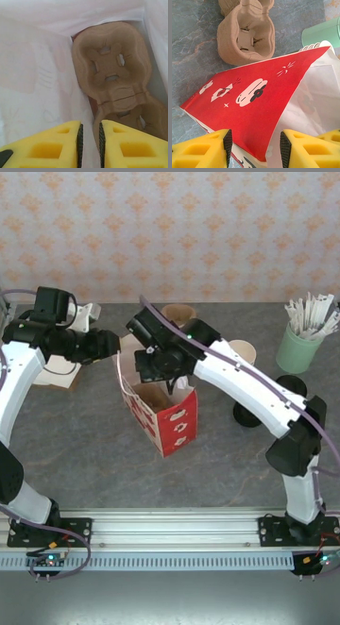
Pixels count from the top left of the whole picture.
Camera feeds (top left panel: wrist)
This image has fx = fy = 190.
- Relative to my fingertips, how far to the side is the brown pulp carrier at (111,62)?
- 3.2cm to the right
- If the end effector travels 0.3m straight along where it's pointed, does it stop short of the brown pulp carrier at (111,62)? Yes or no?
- no
